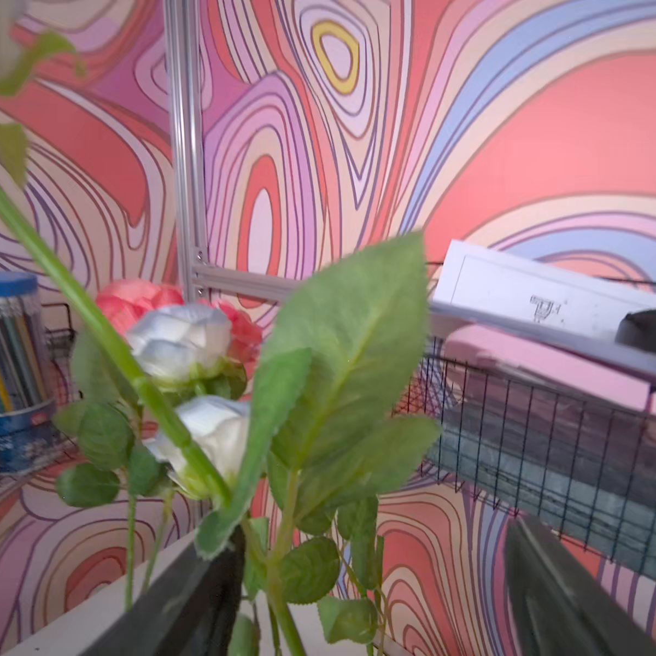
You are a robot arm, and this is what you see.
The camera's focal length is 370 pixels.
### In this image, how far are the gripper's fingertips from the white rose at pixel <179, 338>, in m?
Around 0.225 m, I'd say.

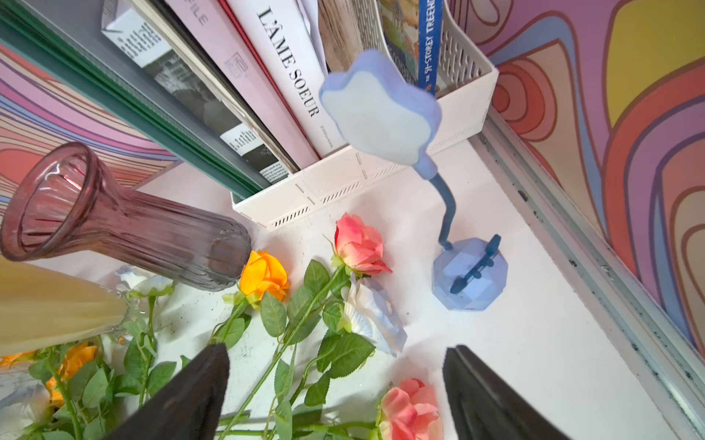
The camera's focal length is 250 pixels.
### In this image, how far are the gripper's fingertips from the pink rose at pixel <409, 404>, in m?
Around 0.175 m, I'd say.

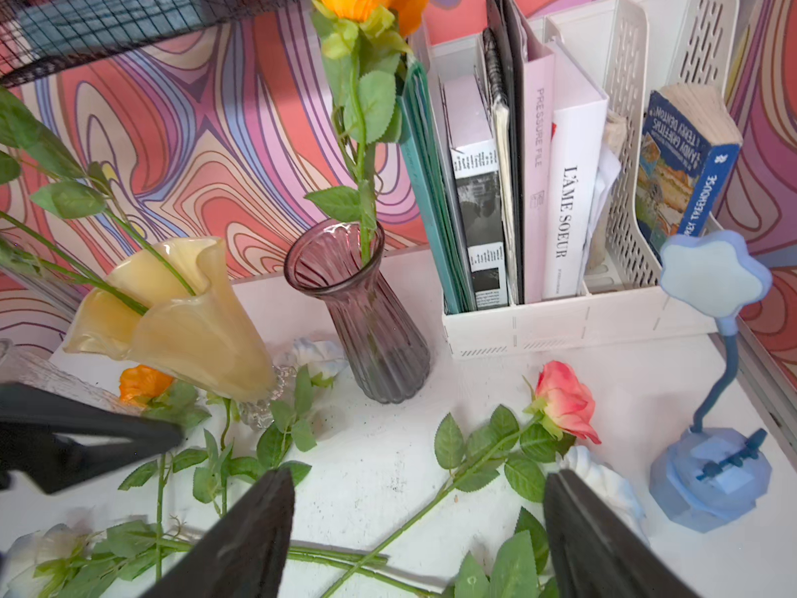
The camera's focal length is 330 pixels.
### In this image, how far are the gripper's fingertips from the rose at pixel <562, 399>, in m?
Around 0.292 m, I'd say.

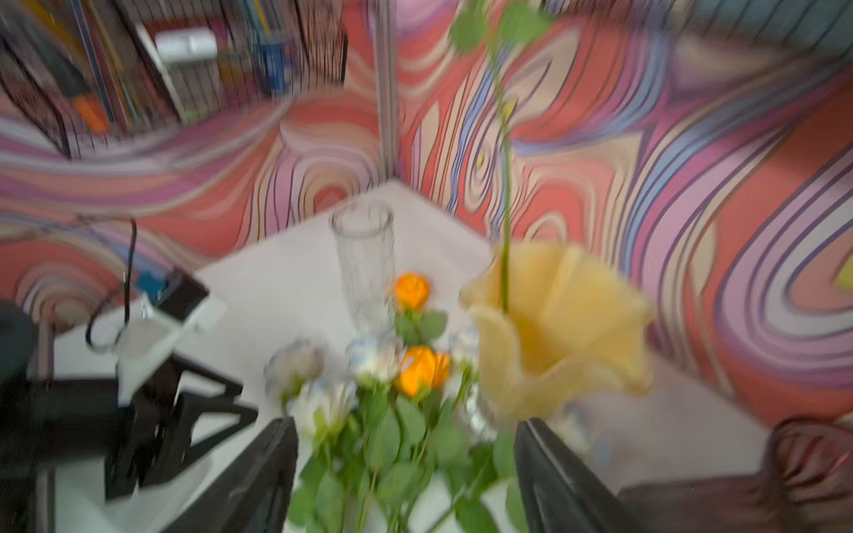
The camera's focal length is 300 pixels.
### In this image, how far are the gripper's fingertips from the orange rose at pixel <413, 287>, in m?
Around 0.388 m, I'd say.

